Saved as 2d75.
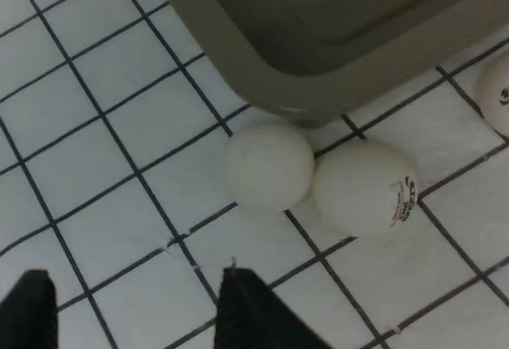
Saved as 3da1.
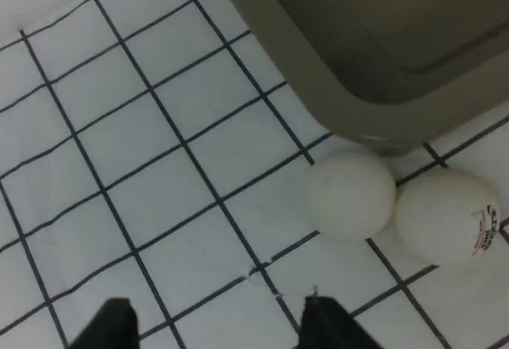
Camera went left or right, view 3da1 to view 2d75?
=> Right
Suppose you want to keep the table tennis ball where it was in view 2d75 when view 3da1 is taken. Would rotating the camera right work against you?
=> No
